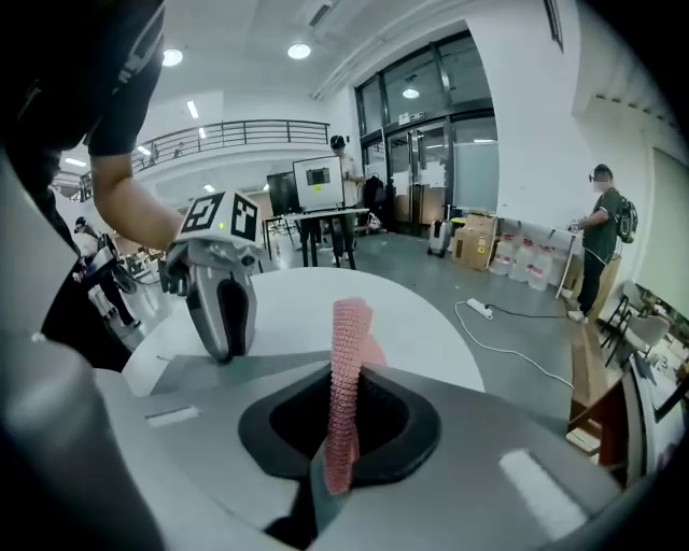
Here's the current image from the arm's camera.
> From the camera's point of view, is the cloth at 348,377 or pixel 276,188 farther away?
pixel 276,188
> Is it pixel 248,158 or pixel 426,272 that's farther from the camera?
pixel 248,158
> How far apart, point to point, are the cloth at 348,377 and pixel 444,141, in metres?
4.15
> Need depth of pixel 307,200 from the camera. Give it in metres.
1.43
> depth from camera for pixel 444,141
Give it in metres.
2.34
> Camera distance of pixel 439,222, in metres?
2.19
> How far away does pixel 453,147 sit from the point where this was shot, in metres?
2.26
